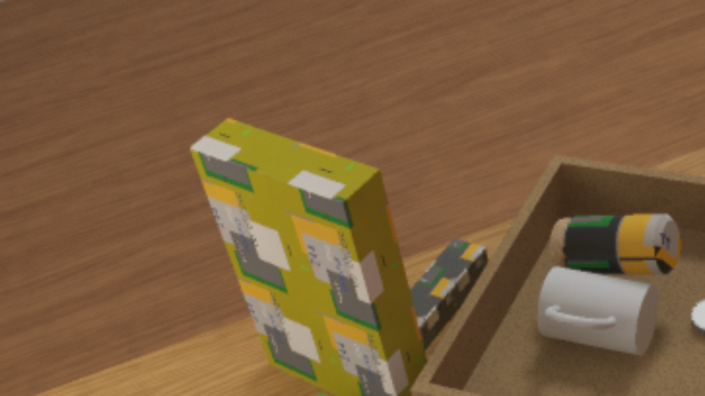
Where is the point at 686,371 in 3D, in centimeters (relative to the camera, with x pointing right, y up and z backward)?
(35.1, -18.2, -128.7)

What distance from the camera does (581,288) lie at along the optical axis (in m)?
1.310

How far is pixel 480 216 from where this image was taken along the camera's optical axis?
2.779 meters

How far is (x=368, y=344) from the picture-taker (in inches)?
49.58

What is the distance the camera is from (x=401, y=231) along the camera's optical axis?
110.02 inches

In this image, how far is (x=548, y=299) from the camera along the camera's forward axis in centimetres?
132.0

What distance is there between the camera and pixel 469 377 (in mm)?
1346

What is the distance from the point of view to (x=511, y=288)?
1.415 meters

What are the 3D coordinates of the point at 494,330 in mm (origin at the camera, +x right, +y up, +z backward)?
(158, -148, -1389)

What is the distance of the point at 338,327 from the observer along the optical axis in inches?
50.27

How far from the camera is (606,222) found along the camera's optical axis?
133.3 centimetres
